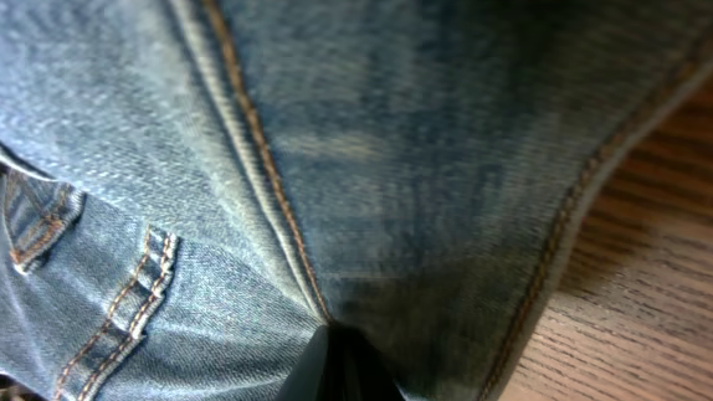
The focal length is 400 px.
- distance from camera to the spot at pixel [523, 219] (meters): 0.076
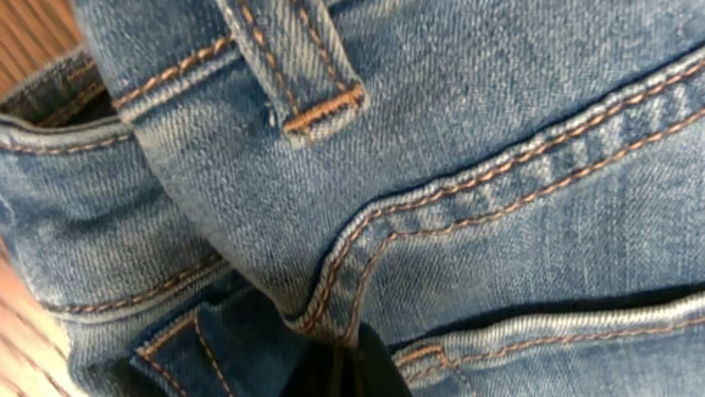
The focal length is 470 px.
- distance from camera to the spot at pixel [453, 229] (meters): 0.099
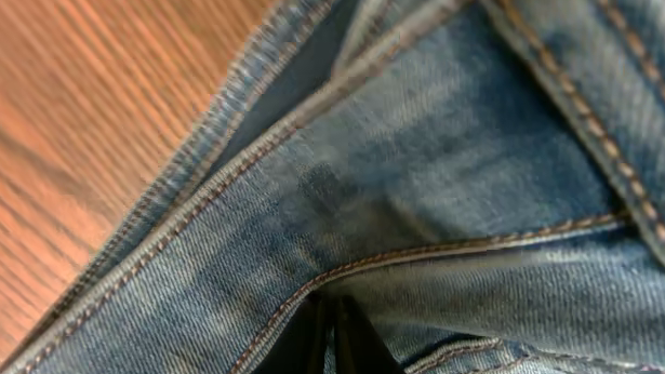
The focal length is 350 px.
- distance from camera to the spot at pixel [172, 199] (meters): 0.099
